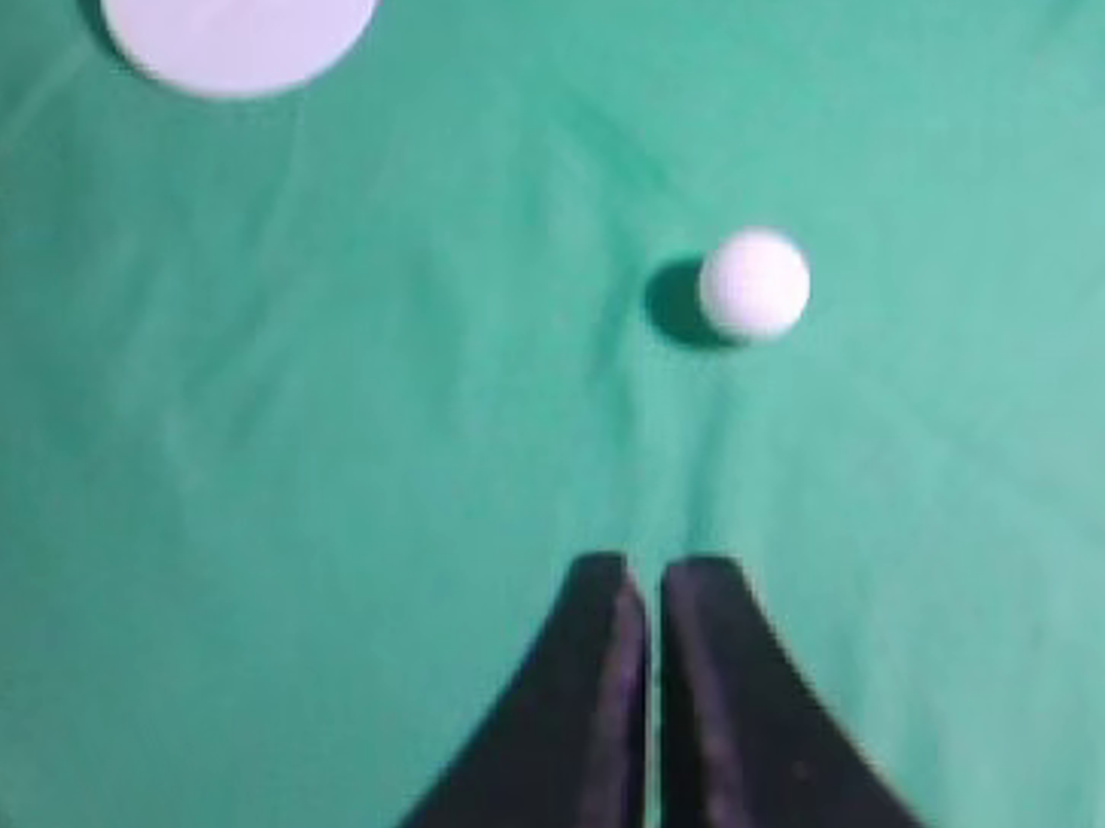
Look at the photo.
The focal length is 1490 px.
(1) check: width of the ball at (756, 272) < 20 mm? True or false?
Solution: False.
